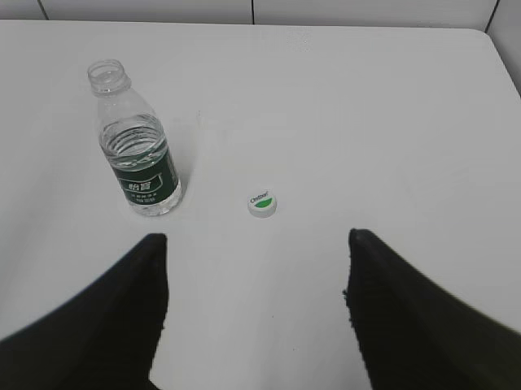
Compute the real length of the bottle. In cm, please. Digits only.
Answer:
16.3
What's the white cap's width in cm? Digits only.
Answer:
3.0
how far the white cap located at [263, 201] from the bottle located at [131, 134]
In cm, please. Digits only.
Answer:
14.8
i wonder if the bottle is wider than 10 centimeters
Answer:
no
